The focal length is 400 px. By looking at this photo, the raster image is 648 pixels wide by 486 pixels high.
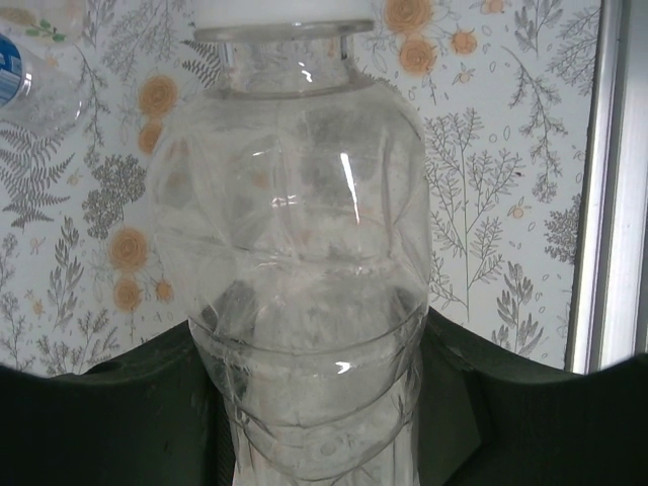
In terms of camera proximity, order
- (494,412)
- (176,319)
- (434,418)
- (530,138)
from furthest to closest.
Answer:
(176,319) > (530,138) > (434,418) > (494,412)

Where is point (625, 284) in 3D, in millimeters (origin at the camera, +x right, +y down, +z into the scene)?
(227, 30, 292)

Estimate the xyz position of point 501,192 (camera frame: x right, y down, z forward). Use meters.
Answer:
(0.143, -0.040, 0.311)

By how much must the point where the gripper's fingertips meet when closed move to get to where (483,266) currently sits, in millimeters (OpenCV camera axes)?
(127, -1, 161)

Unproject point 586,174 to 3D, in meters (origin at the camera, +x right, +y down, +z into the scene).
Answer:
(0.205, -0.053, 0.301)

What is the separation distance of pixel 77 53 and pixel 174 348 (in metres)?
0.43

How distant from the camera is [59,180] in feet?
1.27

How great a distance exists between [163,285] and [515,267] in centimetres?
30.0

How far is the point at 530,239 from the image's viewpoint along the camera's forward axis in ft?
1.00

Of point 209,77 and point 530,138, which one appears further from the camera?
point 209,77

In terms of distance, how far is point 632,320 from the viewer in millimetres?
290

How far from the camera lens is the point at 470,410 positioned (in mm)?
66

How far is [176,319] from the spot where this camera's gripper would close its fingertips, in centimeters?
24.9

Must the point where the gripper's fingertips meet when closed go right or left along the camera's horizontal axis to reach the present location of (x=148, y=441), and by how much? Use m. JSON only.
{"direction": "left", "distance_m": 0.029}

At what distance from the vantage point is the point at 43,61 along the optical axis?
35.1 centimetres

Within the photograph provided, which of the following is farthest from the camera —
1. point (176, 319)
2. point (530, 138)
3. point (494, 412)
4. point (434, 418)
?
point (176, 319)

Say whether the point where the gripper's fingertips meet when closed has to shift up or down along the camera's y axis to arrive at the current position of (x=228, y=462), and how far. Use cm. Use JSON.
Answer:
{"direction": "down", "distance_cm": 4.2}

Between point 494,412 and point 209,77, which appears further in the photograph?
point 209,77

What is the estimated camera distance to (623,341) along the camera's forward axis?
0.953 feet

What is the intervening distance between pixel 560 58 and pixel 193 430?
1.193 feet

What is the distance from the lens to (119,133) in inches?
14.86

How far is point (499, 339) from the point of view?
1.003 ft

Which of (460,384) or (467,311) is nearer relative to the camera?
(460,384)

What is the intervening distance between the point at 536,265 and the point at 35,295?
453 mm

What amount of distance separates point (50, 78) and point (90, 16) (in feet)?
0.29

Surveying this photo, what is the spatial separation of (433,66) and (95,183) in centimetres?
32.7

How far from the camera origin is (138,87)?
377 mm
